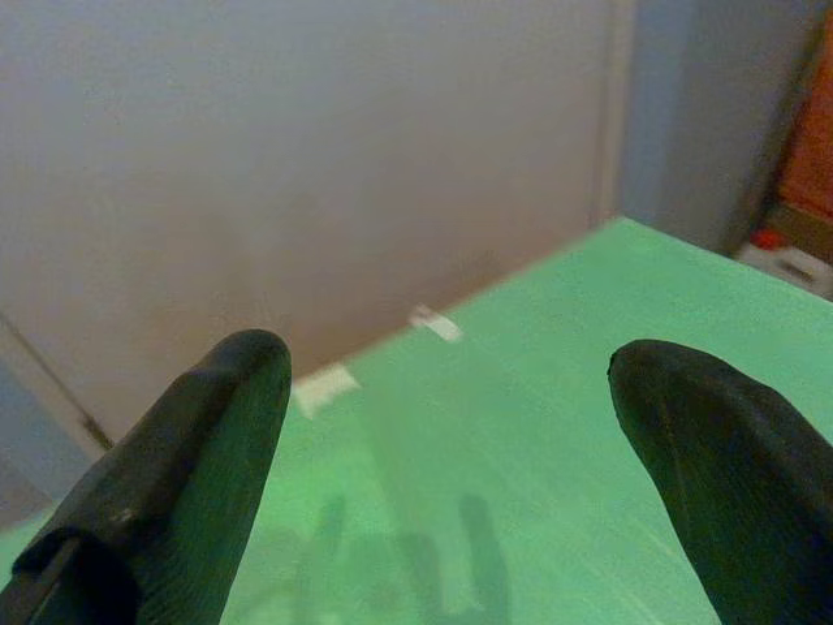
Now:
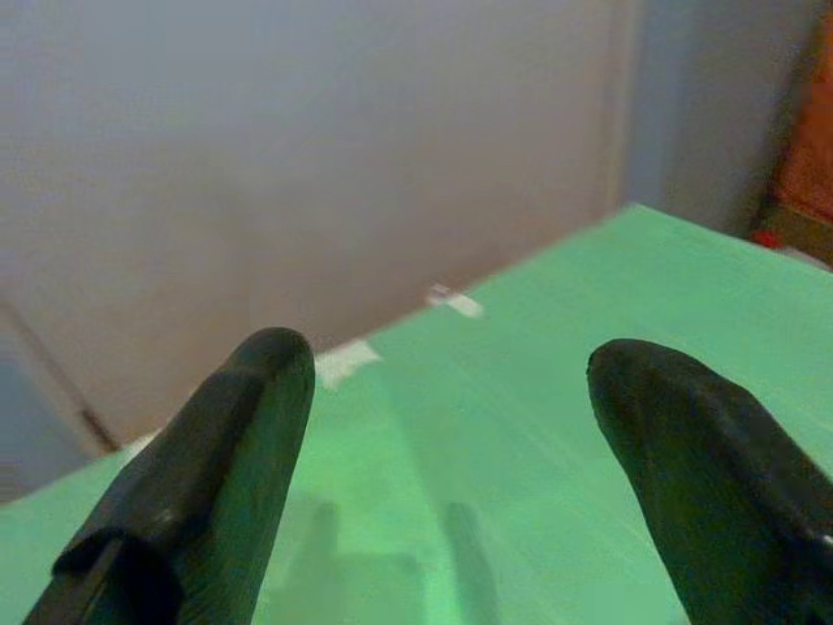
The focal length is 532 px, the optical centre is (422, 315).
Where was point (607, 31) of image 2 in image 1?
[602, 33]
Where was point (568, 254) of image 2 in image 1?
[552, 272]
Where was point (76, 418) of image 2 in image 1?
[79, 429]
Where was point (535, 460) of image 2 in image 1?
[505, 493]
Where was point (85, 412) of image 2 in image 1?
[88, 422]
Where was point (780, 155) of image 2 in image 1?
[782, 154]
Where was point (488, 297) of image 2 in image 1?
[469, 318]
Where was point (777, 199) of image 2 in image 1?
[780, 198]
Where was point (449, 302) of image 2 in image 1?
[430, 324]
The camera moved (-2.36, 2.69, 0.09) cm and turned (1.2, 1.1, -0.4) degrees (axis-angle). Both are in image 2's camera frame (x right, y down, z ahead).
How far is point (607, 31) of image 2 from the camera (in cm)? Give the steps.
In image 1: (602, 33)
Lens distortion: small
Without the rotation = (602, 33) rotated by (-1.2, -1.1, 0.4) degrees = (591, 50)
Parallax in y = 50 - 31 = 19 px
Pixels from centre = 50 - 315 = -265 px
Depth = (focal length × move down - pixels from centre × move ahead) / parallax = (532 × 2.69 - (-265) × 0.09) / 19 = (1431.08 - (-23.85)) / 19 = 1454.93 / 19 = 76.6 cm
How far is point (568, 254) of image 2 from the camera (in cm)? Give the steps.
In image 1: (552, 272)
Lens distortion: small
Without the rotation = (552, 272) rotated by (-1.2, -1.1, 0.4) degrees = (541, 284)
Parallax in y = 284 - 254 = 30 px
Pixels from centre = 284 - 315 = -31 px
Depth = (focal length × move down - pixels from centre × move ahead) / parallax = (532 × 2.69 - (-31) × 0.09) / 30 = (1431.08 - (-2.79)) / 30 = 1433.87 / 30 = 47.8 cm
